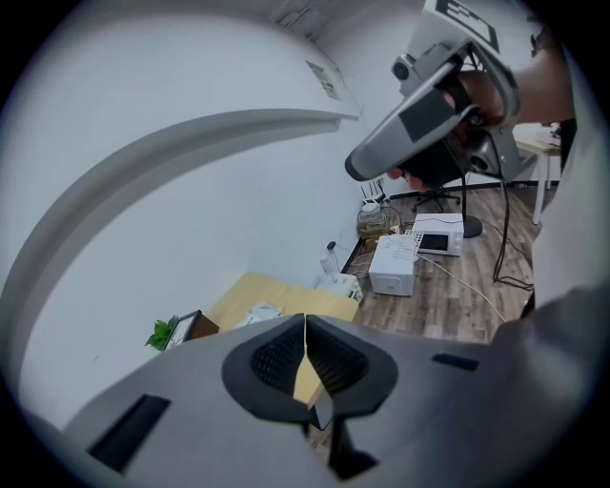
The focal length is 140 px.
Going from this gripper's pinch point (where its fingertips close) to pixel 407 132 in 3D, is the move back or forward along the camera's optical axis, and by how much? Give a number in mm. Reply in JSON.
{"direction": "back", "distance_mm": 50}

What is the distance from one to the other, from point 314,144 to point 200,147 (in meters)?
1.009

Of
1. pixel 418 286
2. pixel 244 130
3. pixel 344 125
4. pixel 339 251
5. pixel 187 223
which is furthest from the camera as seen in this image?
pixel 344 125

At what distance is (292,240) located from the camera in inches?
39.07

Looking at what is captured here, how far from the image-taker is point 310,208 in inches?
44.70

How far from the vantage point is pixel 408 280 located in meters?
0.875

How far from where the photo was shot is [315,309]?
373mm

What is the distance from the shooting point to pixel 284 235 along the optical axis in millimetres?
947

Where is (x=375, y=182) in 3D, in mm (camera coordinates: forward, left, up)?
(1789, -966, 855)

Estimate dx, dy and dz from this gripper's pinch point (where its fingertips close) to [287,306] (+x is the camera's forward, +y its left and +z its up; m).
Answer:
(0.315, 0.064, -0.142)

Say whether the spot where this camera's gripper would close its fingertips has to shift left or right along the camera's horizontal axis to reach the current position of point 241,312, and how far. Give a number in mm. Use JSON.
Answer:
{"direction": "left", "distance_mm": 251}

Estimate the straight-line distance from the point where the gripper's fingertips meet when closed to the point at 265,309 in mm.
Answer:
348

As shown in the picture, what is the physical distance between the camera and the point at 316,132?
4.130 feet

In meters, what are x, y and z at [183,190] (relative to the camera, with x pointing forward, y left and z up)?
(0.532, 0.572, 0.254)

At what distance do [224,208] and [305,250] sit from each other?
627 mm

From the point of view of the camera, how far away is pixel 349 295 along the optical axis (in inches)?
38.66

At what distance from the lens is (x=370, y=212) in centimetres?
159.2

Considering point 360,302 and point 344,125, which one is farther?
point 344,125

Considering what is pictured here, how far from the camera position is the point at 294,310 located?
40.0 cm

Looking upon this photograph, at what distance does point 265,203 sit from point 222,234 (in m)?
0.325

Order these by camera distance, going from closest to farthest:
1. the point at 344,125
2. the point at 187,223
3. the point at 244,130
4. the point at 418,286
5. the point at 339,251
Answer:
the point at 187,223 < the point at 244,130 < the point at 418,286 < the point at 339,251 < the point at 344,125

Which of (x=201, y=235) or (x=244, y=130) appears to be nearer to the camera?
(x=201, y=235)

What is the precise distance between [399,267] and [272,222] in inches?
37.27

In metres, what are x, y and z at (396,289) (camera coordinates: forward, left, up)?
(0.973, -0.707, -0.350)

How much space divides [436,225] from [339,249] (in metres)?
0.940

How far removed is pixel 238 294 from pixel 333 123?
2.108 metres
